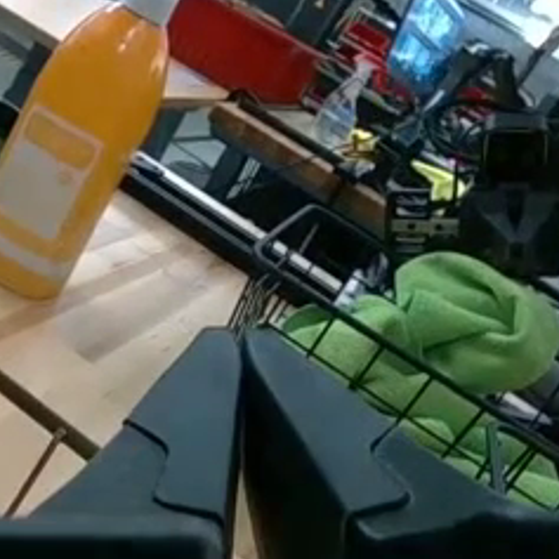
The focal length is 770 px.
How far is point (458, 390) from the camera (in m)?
0.426
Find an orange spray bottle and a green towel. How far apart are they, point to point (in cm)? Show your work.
Orange spray bottle: pixel (88, 112), depth ≈ 47.0 cm
Green towel: pixel (465, 321), depth ≈ 47.6 cm
Gap across the image ≈ 26.8 cm
Depth gap = 47.6 - 47.0 = 0.6 cm
Distance = √(gap across the image² + depth gap²) = √(26.8² + 0.6²) = 26.8 cm
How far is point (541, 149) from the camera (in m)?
0.565
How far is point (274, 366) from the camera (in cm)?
9.0
